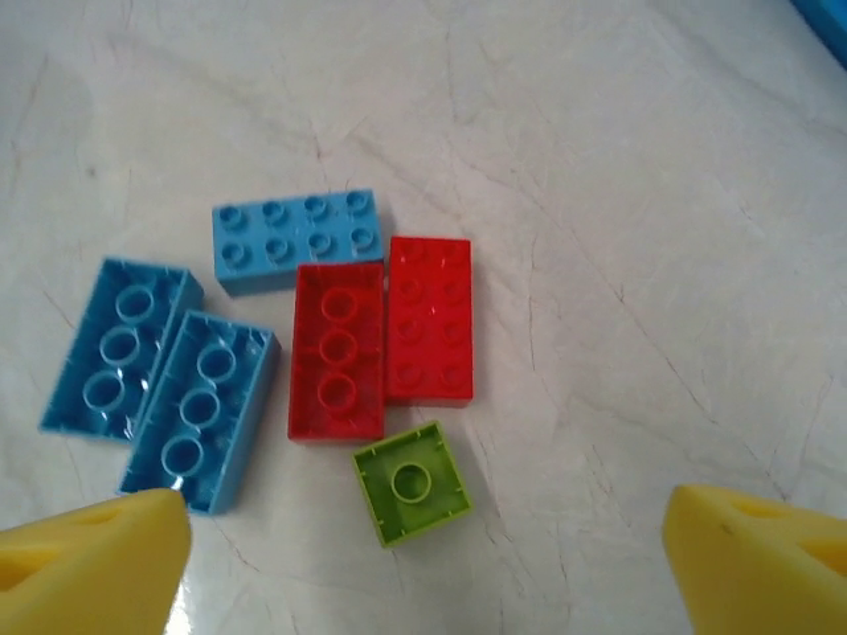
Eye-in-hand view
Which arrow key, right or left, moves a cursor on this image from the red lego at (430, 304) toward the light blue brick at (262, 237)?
left

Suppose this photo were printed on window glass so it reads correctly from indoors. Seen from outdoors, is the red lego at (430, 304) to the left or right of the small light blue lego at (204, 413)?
left

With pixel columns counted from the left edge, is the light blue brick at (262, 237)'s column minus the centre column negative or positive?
negative

